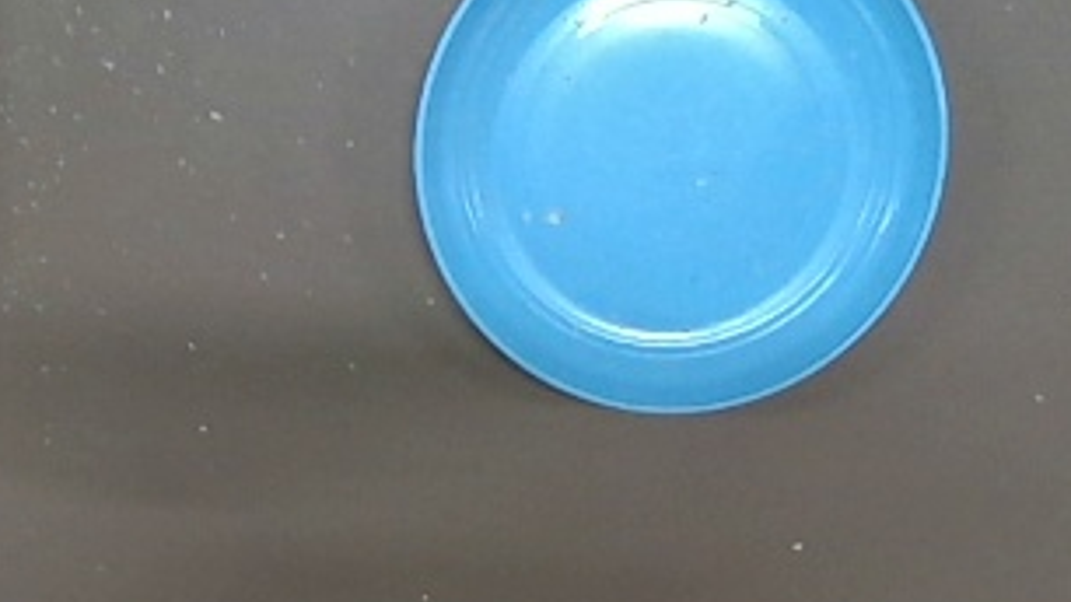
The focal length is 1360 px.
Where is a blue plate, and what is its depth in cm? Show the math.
Location: (684, 96)
Edge pixels: (418, 147), (946, 147)
Apparent span = 946 - 418 = 528 px
Real span ≈ 19.7 cm
Depth = focal length * real span / apparent span = 1360 * 19.7 / 528 = 50.7 cm
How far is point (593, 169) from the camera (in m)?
0.527
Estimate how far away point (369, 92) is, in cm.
52.8
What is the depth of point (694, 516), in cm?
57.4
